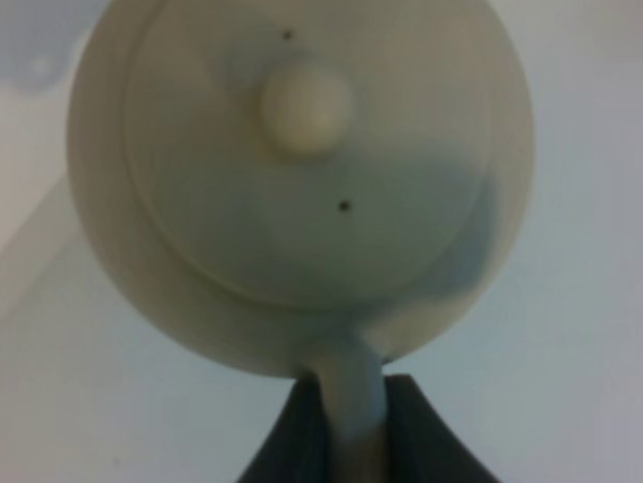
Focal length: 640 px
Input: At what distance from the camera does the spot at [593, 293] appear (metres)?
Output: around 0.322 m
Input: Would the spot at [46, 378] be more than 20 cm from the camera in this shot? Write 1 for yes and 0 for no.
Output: 1
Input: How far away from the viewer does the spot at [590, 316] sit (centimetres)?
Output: around 32.4 cm
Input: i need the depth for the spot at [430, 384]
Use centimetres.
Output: around 32.9 cm
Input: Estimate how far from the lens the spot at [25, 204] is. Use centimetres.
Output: around 32.5 cm
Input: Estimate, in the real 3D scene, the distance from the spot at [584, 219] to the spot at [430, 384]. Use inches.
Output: around 4.4 in
